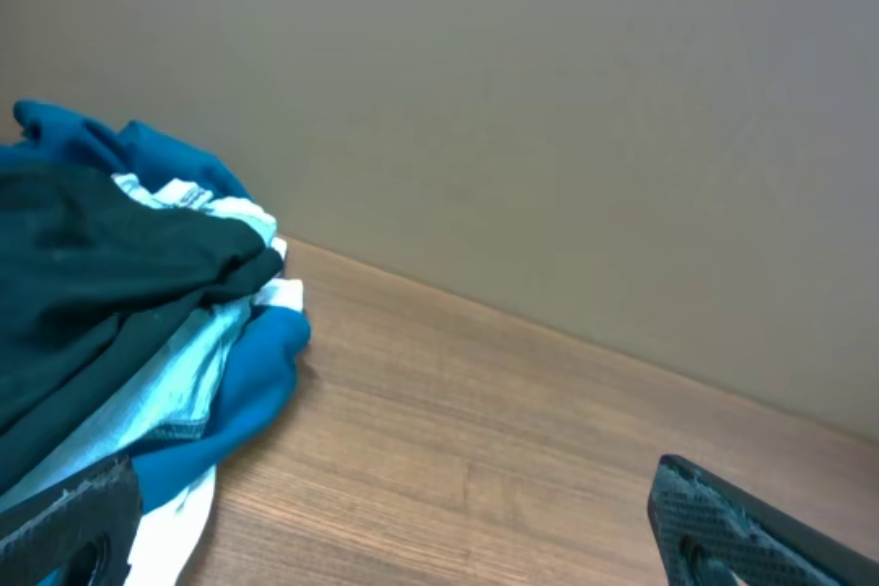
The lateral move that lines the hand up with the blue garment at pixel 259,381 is 0.089 meters left.
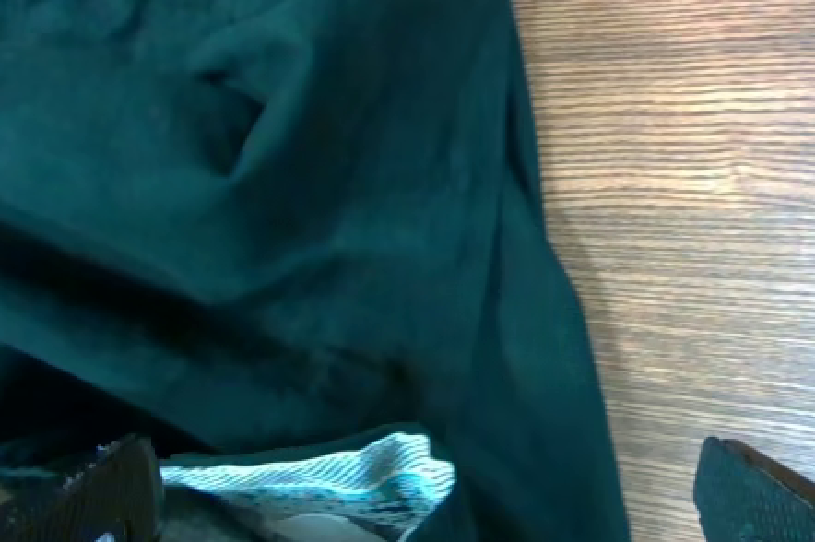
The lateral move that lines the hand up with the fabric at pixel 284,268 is 0.058 meters left.
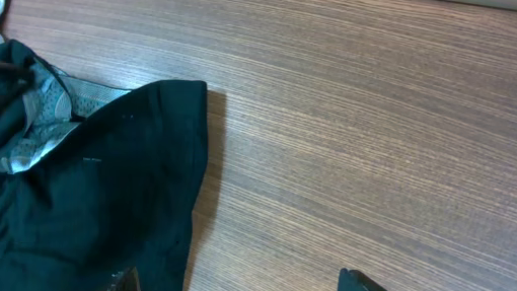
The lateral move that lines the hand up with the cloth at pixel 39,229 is 0.241 meters left.
